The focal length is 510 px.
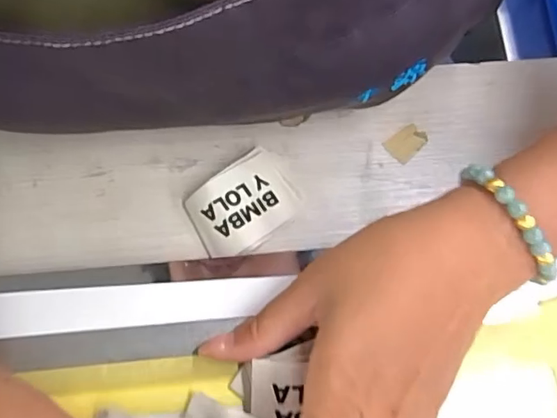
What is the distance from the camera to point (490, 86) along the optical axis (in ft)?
1.05

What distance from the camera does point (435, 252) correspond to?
0.20 metres

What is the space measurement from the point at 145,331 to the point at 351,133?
16.0 centimetres

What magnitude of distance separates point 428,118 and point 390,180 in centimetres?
4.7

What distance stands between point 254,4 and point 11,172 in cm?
19.6

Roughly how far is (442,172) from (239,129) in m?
0.12

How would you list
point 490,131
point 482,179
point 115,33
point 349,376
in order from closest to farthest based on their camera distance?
point 115,33
point 349,376
point 482,179
point 490,131

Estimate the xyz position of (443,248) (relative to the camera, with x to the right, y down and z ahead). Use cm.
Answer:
(6.7, 1.6, 20.5)

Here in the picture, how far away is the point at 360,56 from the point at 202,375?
0.16 m

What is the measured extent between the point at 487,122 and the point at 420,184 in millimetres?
65

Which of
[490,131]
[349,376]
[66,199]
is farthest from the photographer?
[490,131]

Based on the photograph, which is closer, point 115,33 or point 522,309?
point 115,33

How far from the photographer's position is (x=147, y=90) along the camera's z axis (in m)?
0.19

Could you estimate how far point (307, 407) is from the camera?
0.19 meters

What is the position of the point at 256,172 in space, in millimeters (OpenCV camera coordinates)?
(-12, -20, 279)

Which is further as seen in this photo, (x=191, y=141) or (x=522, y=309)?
(x=191, y=141)

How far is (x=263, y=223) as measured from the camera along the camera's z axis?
27.3 cm

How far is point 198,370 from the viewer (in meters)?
0.24

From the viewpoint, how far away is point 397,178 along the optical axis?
0.29 m

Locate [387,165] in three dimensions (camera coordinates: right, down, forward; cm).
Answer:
(6.4, -2.6, 29.6)

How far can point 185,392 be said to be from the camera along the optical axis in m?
0.23

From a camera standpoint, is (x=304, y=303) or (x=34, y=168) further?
(x=34, y=168)

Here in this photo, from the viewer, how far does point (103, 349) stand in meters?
0.24
